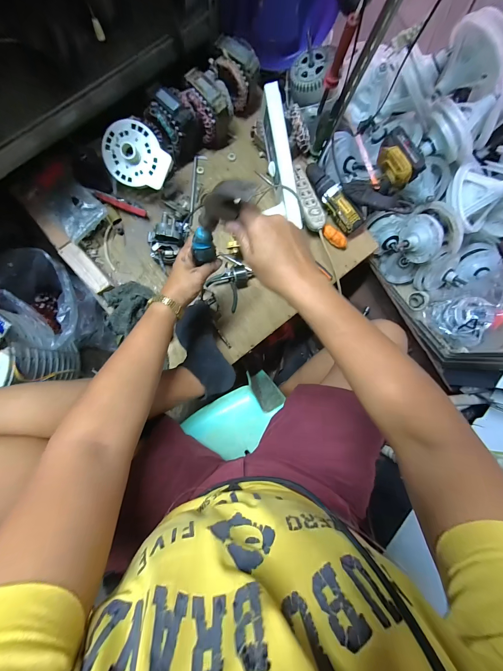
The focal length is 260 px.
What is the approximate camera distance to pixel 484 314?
2.523 ft

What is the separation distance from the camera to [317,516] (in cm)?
24.4

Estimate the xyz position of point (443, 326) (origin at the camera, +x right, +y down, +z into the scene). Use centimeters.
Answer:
(62.2, -2.8, 84.3)

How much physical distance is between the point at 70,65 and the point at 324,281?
2.130 feet

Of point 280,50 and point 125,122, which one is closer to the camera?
point 125,122

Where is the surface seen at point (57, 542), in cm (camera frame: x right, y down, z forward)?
(-15.0, 16.0, 20.1)

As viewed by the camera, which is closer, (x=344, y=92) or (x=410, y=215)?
(x=344, y=92)

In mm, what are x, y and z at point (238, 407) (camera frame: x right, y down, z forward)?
(-27, 150, 543)

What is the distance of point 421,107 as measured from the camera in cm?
61.5

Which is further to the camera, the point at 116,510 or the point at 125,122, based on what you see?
the point at 125,122

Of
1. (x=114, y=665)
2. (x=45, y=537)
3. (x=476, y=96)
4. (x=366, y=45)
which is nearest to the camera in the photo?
(x=114, y=665)

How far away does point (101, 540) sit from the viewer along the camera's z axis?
0.722 ft

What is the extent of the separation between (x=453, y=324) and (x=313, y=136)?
0.689 metres

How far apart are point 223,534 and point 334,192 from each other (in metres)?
0.691

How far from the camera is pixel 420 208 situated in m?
0.698

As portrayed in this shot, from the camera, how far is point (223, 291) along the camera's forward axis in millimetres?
631

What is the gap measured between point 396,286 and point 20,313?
108.9 cm

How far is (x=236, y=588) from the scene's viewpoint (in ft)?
0.597

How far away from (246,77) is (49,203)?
511 mm

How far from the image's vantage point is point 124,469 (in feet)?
0.887

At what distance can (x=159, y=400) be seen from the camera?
0.409m

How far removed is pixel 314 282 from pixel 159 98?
1.802ft

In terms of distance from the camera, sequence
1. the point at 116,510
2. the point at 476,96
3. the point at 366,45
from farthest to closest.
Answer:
the point at 476,96 > the point at 366,45 > the point at 116,510
